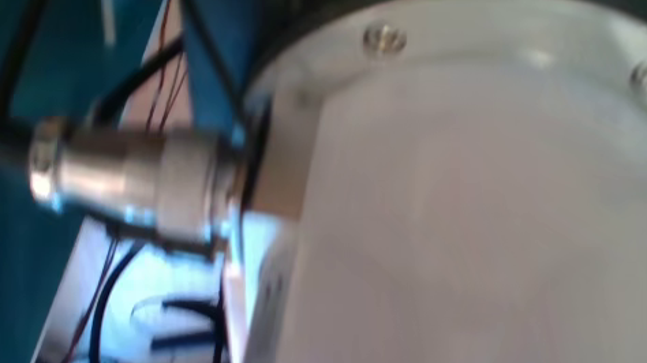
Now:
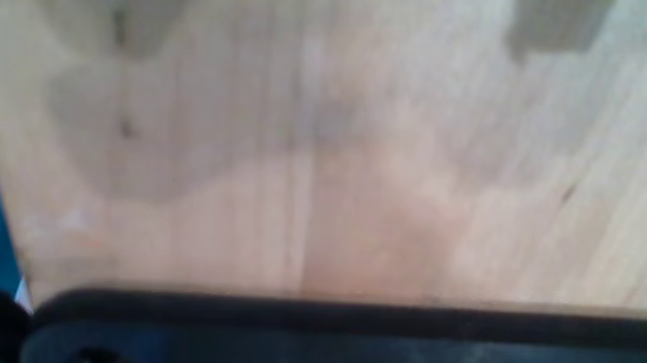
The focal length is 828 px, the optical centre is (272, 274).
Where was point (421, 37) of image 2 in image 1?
out of view
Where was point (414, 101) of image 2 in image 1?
out of view
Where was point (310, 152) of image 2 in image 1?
out of view
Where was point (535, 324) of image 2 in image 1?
out of view
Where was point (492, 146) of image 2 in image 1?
out of view
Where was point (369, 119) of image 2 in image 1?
out of view
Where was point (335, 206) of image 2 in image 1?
out of view
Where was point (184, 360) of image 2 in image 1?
out of view
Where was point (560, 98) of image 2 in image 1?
out of view
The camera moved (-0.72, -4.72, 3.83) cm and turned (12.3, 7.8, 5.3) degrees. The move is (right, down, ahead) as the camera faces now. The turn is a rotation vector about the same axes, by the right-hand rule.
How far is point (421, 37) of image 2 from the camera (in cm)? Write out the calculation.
In image 1: out of view, so can't triangulate
Depth ≈ 10.0 cm
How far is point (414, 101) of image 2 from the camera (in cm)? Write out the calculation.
In image 1: out of view, so can't triangulate
Depth ≈ 10.6 cm
